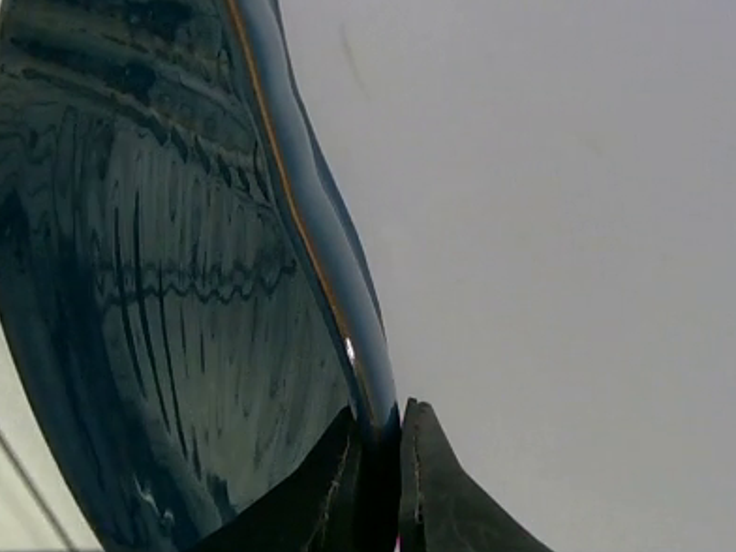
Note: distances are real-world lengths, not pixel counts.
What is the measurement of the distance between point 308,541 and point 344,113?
351 millimetres

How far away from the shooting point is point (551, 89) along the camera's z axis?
33.7 cm

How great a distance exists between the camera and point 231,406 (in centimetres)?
17.8

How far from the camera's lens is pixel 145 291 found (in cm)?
18.8

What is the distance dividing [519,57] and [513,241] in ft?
0.292

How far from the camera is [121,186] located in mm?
187

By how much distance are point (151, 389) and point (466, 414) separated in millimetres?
268

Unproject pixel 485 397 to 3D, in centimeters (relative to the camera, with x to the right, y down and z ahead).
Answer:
(6.7, 6.9, 41.7)

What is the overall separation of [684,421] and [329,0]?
278 mm

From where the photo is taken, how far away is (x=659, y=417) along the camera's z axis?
35.8cm

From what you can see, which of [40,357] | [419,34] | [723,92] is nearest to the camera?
[40,357]

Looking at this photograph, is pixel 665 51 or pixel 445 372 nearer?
pixel 665 51

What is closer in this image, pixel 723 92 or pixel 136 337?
pixel 136 337

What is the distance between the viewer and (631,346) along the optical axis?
355 millimetres

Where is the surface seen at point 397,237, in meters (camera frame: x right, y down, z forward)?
(0.017, -0.021, 0.416)

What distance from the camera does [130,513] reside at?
202mm

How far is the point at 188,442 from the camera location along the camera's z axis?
0.188 meters

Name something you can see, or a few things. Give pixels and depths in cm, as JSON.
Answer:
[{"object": "navy blue plate", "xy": [151, 276], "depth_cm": 18.6}]
